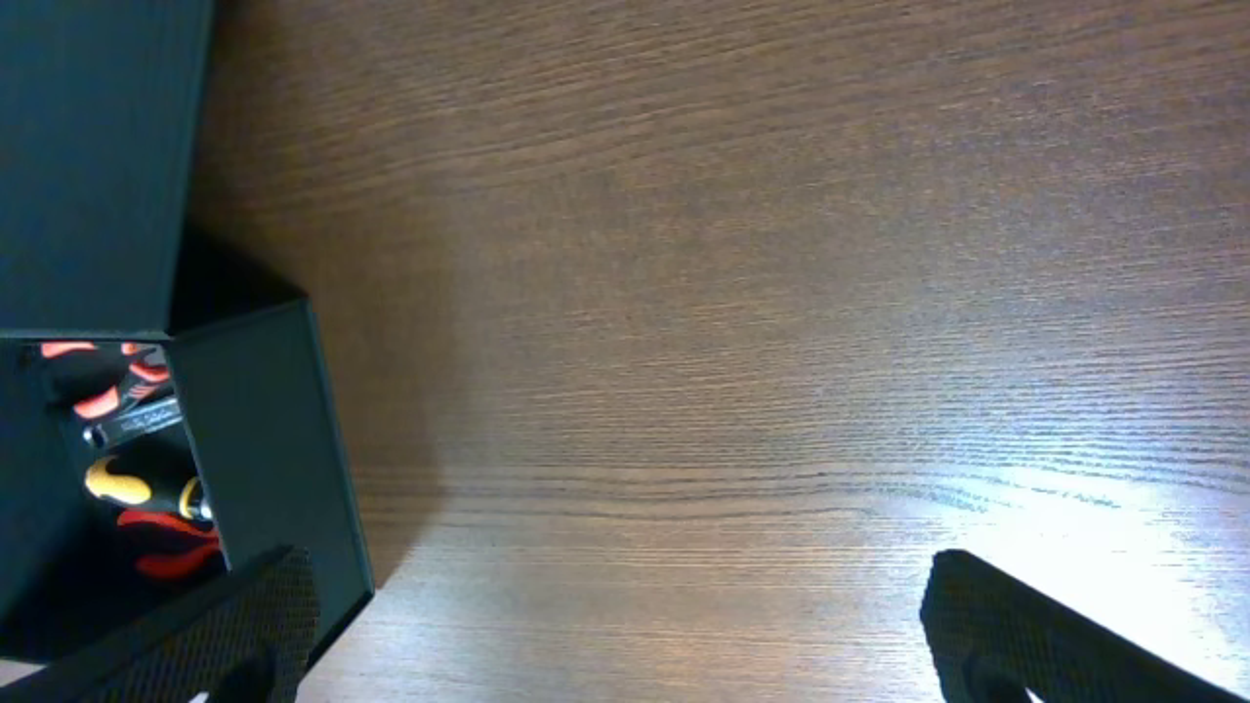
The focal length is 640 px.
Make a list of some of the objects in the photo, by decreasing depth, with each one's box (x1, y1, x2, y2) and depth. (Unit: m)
- red-handled tool: [117, 510, 221, 582]; 0.383 m
- silver metal tool: [82, 396, 184, 449]; 0.351 m
- yellow-handled tool: [84, 455, 213, 521]; 0.345 m
- red-handled tool: [72, 342, 170, 420]; 0.333 m
- black box: [0, 0, 373, 664]; 0.257 m

